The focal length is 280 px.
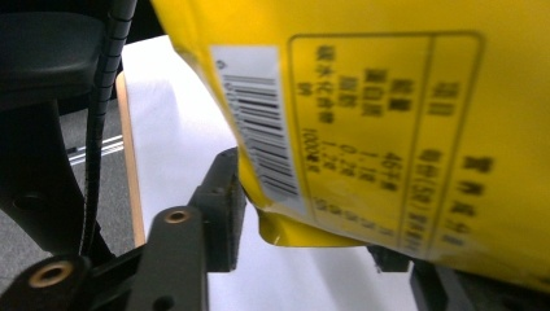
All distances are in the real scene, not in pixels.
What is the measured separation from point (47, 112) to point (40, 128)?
16 mm

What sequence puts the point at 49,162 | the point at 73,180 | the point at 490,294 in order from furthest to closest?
1. the point at 73,180
2. the point at 49,162
3. the point at 490,294

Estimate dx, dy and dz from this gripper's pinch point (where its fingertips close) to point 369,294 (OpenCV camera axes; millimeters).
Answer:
(38, 63, 28)

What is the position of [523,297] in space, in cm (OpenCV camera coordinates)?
(4.6, 2.7, 5.2)

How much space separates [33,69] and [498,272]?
0.229 metres

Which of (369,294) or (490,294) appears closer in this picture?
(490,294)

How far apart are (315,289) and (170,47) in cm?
27.0

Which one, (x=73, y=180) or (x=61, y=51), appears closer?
(x=61, y=51)

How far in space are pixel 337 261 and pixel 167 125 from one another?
161 millimetres

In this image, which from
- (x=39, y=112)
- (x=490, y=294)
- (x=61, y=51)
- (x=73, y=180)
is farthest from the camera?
(x=73, y=180)

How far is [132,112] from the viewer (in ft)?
0.772

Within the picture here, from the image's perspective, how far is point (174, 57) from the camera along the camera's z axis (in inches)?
11.13

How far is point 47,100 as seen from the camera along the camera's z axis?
178mm

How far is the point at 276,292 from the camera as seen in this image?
0.143 meters

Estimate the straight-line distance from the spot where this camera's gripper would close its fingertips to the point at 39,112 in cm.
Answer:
19.9

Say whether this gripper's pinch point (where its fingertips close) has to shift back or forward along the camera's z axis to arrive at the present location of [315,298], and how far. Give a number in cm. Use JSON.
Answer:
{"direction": "forward", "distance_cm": 2.8}

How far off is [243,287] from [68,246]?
25.7 cm

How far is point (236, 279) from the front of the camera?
0.148 metres

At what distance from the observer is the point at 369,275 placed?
0.146 metres

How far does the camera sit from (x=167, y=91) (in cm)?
25.0

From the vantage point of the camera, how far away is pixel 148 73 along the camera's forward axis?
0.881 ft

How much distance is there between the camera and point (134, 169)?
7.82 inches

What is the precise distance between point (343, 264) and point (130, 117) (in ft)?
0.650

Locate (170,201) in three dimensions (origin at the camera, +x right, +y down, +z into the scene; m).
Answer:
(-0.066, 0.030, 0.179)

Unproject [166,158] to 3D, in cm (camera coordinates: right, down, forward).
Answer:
(-7.7, 0.3, 20.2)

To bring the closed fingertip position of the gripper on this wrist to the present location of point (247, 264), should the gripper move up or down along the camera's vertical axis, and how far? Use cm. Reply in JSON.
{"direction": "down", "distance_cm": 5.3}

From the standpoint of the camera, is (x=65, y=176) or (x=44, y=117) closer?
(x=44, y=117)
